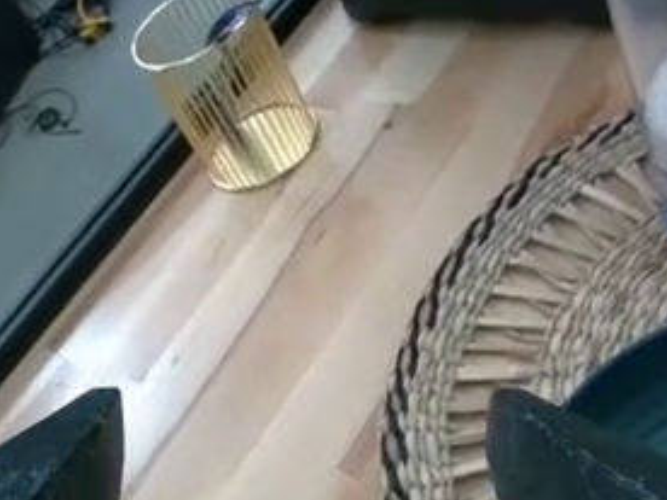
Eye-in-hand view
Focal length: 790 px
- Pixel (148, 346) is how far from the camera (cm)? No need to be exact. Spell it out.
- Forty-four centimetres
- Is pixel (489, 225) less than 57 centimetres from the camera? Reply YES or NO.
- YES
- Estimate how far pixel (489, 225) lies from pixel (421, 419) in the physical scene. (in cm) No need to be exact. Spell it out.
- Eleven centimetres
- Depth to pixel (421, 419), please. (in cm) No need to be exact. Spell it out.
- Thirty-five centimetres
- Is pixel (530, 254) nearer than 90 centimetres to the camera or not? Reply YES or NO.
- YES
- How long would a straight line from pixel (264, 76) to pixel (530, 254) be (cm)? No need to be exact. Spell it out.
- Eighteen centimetres
